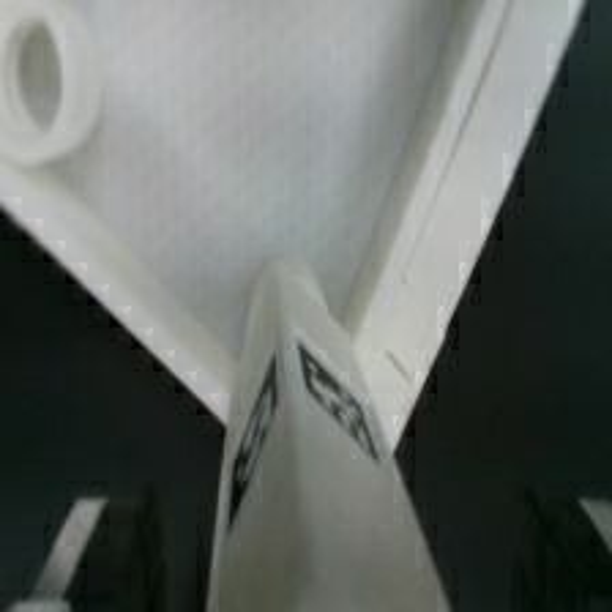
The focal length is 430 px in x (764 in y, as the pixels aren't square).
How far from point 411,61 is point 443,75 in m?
0.014

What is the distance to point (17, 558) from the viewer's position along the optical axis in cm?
18.9

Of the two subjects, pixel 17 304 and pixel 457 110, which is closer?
pixel 457 110

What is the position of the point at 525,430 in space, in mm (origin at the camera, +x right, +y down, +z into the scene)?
(101, 34, 204)

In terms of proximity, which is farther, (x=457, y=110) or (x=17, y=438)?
(x=17, y=438)

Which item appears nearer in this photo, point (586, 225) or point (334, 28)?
point (334, 28)

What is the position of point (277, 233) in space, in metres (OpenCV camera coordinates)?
(-0.014, -0.016, 0.179)

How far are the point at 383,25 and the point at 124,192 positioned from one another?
0.358 feet

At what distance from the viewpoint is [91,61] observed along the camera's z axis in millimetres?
158

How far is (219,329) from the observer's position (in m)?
0.182

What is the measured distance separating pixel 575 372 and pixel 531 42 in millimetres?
98

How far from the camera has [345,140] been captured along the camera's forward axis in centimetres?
17.6

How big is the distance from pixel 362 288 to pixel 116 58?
10.7 cm

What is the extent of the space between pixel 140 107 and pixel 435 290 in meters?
0.120

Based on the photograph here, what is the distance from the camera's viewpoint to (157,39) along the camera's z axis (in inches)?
6.50

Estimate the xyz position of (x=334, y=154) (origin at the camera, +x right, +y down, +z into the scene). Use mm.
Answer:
(10, -34, 176)

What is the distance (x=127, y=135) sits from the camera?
0.553ft

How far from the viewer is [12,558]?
18.8cm

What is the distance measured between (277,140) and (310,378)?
3.43 inches

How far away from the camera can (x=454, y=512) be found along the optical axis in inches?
8.10

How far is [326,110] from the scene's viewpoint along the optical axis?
0.174 metres
